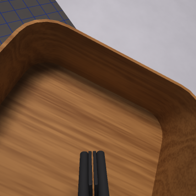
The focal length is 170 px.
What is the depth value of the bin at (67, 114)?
Roughly 233 mm from the viewpoint.
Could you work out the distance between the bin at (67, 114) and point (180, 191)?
Roughly 154 mm in a straight line.
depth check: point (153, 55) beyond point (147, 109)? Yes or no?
Yes.
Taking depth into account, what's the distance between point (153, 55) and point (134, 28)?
That's roughly 69 mm.
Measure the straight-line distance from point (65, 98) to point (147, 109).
About 127 mm apart.
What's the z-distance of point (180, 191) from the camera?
I'd say 182 mm.
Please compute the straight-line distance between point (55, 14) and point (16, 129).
Just about 208 mm.
